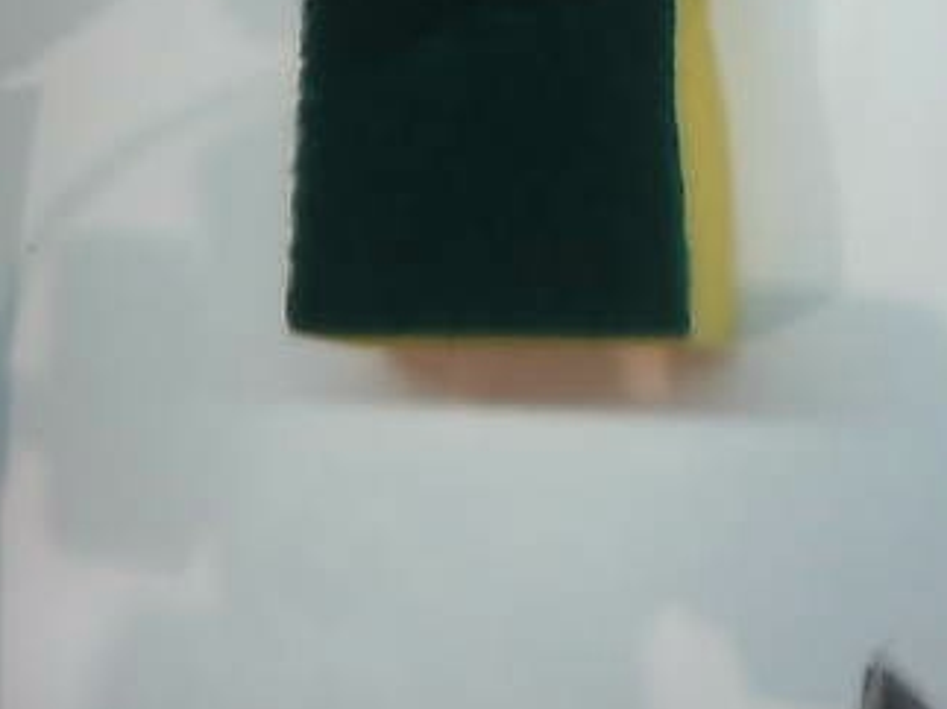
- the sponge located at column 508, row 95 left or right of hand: right
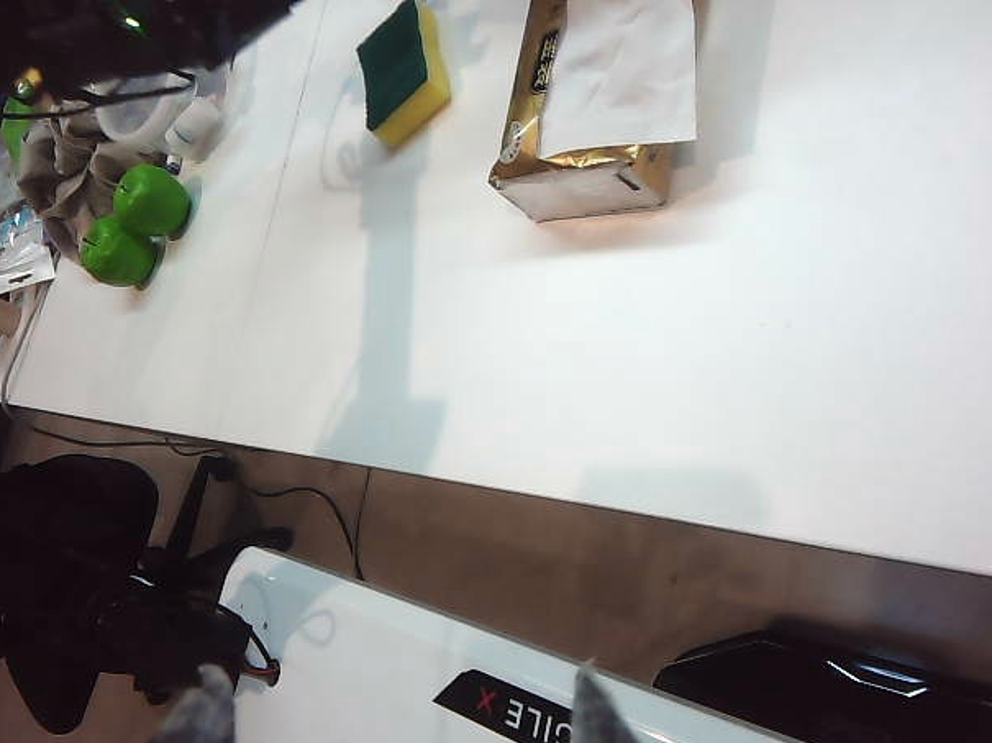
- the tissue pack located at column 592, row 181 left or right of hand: right
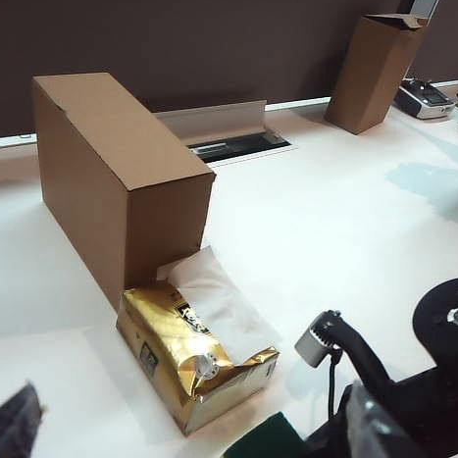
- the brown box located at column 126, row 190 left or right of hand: left
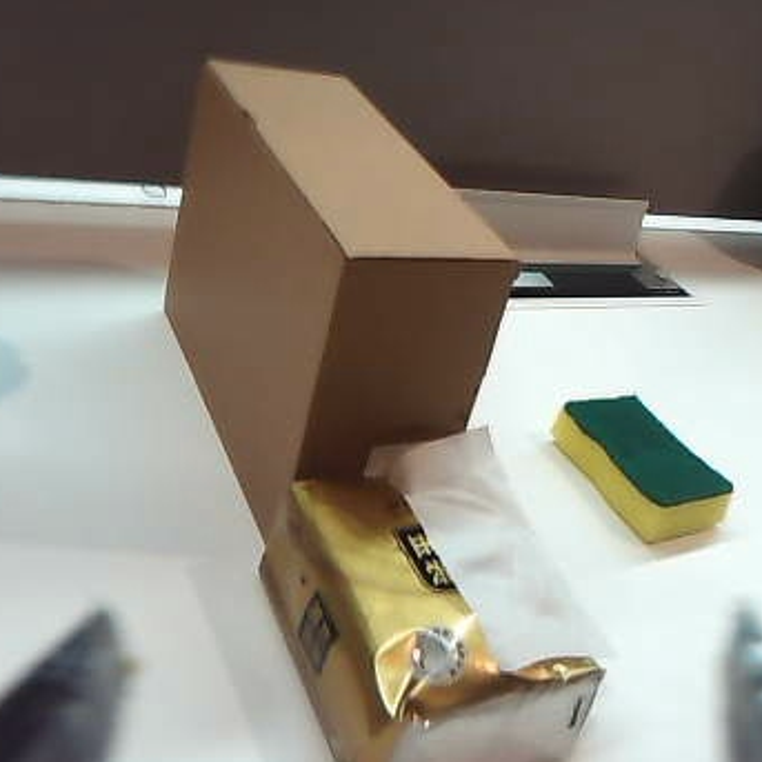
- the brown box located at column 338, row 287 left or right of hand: left
